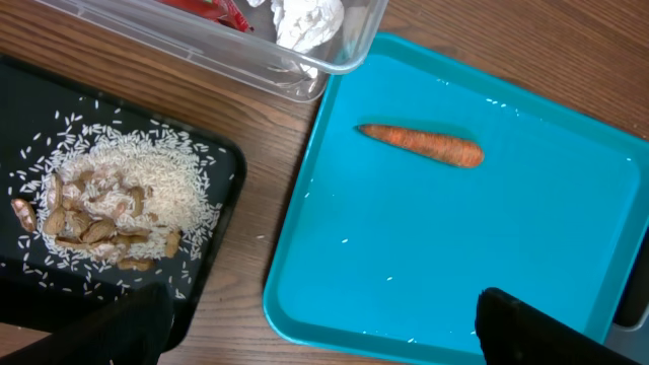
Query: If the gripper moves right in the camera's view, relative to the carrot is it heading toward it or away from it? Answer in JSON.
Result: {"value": "toward it"}
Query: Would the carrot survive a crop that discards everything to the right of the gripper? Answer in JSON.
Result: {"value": "no"}
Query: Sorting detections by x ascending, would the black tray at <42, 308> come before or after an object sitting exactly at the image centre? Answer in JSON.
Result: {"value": "before"}
